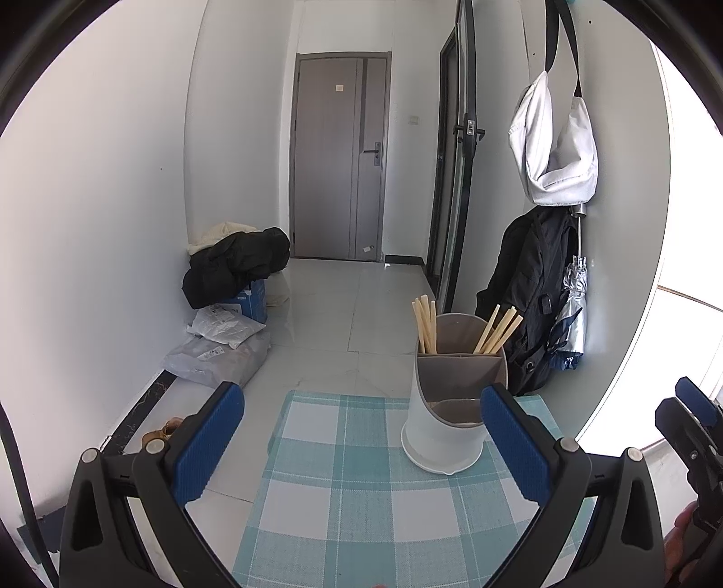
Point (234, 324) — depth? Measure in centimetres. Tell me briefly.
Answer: In camera coordinates, point (234, 324) has a depth of 111.4 cm.
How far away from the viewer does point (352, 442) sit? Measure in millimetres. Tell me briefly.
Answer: The distance from the camera to point (352, 442) is 354 mm.
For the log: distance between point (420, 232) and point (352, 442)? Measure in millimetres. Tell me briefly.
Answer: Straight-line distance, point (420, 232) to point (352, 442): 2322 mm.
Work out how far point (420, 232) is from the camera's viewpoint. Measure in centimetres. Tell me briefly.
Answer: Point (420, 232) appears at a camera distance of 243.1 cm.
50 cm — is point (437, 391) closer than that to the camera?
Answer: yes
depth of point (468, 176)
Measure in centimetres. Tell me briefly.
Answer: From the viewpoint of this photo, point (468, 176) is 85.8 cm away.
